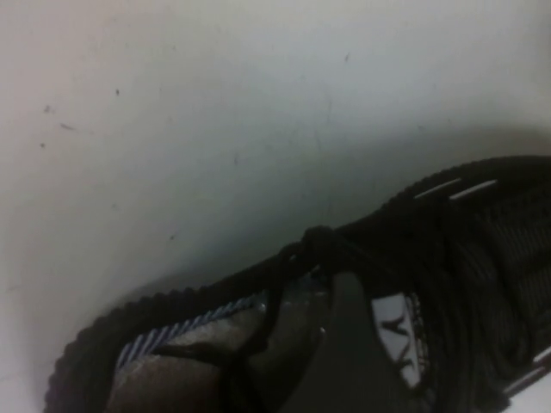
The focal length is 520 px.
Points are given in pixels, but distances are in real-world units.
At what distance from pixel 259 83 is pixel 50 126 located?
0.100m

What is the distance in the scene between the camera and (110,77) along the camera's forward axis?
245 millimetres

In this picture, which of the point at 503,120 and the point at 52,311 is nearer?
the point at 52,311

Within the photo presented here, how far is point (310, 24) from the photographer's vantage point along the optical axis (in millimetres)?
264

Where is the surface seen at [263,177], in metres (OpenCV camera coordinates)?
(-0.002, -0.017, 0.249)

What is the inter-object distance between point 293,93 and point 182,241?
91mm

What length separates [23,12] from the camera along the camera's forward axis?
24.3cm

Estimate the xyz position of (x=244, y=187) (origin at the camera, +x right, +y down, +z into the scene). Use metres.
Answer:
(-0.011, -0.012, 0.247)

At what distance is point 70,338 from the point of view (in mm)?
228

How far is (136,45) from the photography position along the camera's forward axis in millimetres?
249

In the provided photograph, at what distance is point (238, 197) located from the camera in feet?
0.806

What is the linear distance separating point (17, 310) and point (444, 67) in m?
0.236

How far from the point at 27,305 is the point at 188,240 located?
7.4cm

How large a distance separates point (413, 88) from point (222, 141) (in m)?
0.103

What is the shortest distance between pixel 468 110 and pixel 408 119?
3.3cm

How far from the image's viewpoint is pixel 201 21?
255mm

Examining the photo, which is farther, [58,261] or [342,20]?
[342,20]

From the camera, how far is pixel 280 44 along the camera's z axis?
0.852ft

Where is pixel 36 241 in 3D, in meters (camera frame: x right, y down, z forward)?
(-0.102, 0.013, 0.231)

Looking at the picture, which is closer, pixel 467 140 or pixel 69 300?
pixel 69 300

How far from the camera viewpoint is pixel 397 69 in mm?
267
